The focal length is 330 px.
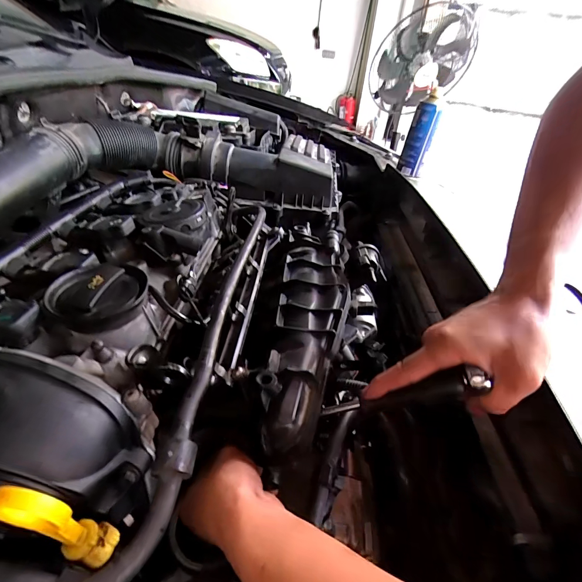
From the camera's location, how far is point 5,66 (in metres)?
0.520

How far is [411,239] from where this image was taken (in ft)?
2.404

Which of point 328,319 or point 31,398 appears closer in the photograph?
point 31,398

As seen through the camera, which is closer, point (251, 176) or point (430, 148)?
point (251, 176)

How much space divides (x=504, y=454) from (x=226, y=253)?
1.589ft

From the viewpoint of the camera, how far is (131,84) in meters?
0.748

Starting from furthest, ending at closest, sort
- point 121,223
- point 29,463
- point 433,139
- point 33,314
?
point 433,139 → point 121,223 → point 33,314 → point 29,463

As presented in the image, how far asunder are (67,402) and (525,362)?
32.7 cm

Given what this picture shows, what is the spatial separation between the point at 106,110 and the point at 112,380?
66.4 cm

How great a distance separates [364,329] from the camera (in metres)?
0.416

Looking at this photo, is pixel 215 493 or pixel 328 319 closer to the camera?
pixel 215 493

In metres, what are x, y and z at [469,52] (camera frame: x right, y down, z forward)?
(0.956, -1.276, 1.761)

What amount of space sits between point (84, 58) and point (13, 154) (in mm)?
458

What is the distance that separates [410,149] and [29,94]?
2.394 ft

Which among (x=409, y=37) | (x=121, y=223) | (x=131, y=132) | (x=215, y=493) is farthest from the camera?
(x=409, y=37)

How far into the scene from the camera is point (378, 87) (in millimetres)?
1742

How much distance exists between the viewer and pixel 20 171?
0.417 m

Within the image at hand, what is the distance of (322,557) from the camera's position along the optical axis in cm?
18.6

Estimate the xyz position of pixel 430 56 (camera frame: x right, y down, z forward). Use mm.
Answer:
(702, -1176, 1651)

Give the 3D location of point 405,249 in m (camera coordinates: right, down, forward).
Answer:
(0.250, -0.090, 0.716)

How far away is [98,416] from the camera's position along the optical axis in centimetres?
23.3

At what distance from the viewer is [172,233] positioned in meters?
0.390

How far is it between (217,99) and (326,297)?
693mm
